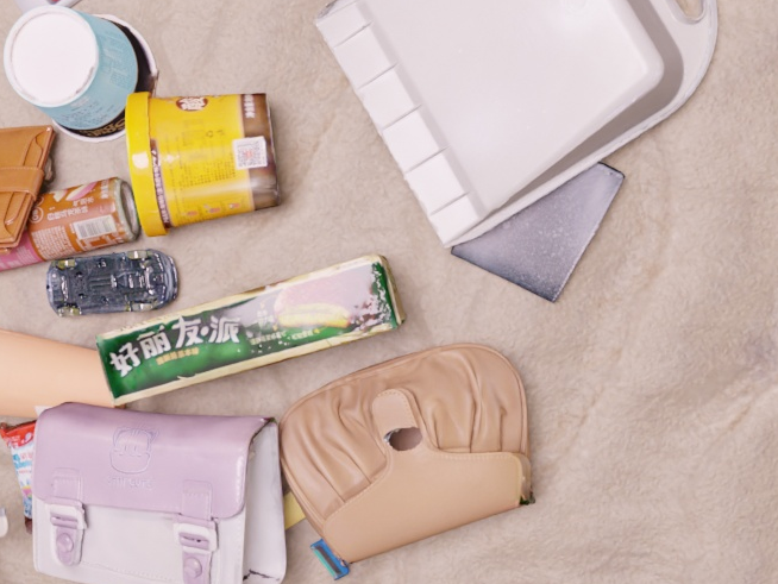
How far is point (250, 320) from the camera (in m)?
0.866
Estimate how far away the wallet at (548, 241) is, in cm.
88.9
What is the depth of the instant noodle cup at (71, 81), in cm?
90.4
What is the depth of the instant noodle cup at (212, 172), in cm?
89.7
